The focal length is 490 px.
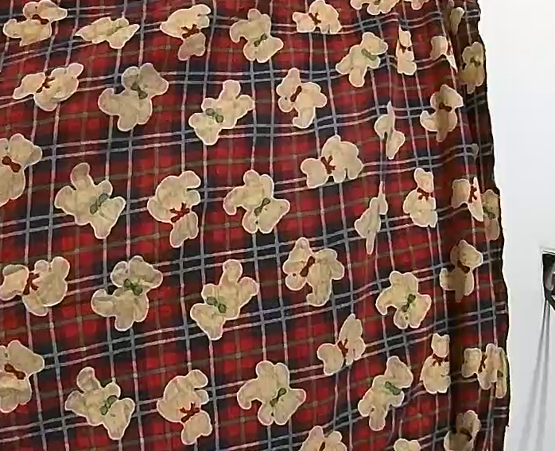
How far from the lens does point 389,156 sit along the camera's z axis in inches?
24.38

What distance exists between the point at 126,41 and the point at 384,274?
1.340ft

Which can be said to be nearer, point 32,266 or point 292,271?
point 32,266

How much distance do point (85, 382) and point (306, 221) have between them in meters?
0.300

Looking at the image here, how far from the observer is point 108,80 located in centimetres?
48.8

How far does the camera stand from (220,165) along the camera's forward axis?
0.538 m

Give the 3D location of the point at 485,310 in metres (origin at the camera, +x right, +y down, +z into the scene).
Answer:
(0.270, 0.100, 0.586)

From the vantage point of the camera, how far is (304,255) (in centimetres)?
55.2

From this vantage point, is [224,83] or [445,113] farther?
[445,113]

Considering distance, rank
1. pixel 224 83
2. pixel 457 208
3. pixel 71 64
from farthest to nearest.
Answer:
pixel 457 208 > pixel 224 83 > pixel 71 64

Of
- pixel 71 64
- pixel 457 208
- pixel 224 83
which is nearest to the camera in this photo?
pixel 71 64

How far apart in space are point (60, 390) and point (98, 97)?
30.7 cm

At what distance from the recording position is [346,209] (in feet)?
1.867

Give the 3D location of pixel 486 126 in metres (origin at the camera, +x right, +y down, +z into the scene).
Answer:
(0.288, -0.149, 0.633)

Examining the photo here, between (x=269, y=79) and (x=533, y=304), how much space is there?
1.651 feet

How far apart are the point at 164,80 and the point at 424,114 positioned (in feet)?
1.153

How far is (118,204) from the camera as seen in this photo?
492mm

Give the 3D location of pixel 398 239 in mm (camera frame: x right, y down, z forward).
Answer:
(152, 14, 603)

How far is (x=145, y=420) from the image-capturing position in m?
0.468

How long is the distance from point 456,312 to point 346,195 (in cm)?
21.1

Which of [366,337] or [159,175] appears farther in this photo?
[366,337]

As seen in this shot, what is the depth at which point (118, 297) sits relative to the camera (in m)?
0.473

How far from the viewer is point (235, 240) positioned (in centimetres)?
53.6
